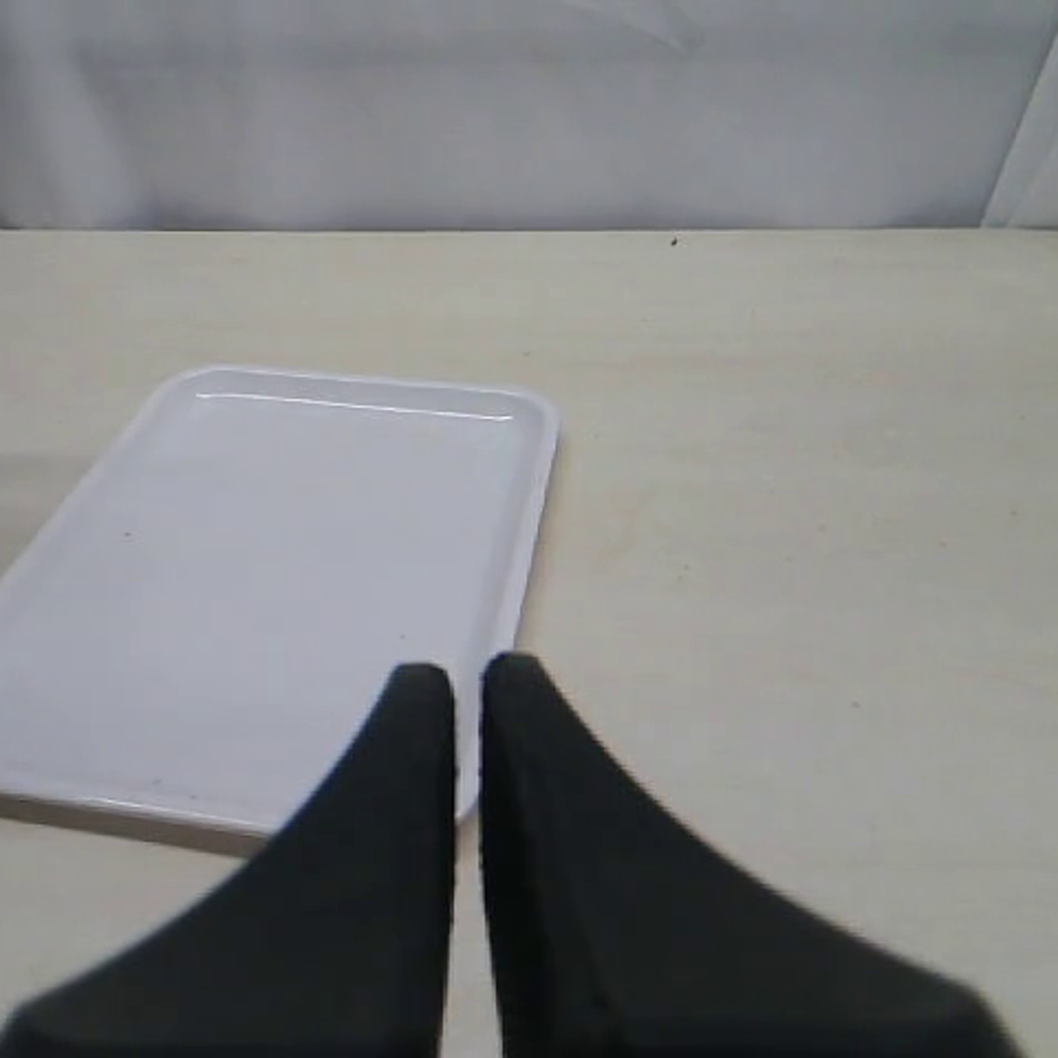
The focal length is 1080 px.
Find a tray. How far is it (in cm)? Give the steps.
Location: (272, 574)
Opposite edges: (22, 553), (515, 640)
Size in the image = sqrt((515 - 22)^2 + (640 - 553)^2) = 501 px
True size: about 20.0 cm
Depth = focal length * true size / size in the image = 1080 * 20.0 / 501 = 43.1 cm
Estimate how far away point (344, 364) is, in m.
0.570
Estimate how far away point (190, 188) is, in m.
0.722
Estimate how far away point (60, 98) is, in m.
0.691
